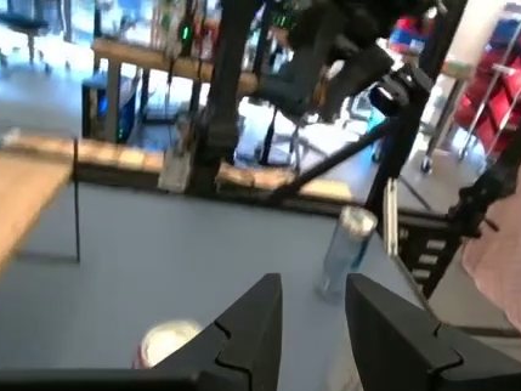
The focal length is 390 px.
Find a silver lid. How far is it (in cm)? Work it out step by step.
Location: (358, 220)
Edges: (341, 213), (373, 229)
Apparent size = sqrt((373 - 341)^2 + (229 - 213)^2) = 36 px
Real size: about 4.9 cm
Distance = focal length * real size / apparent size = 390 * 4.9 / 36 = 53.1 cm
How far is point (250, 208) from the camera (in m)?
0.792
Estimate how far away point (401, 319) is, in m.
0.075
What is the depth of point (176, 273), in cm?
55.4
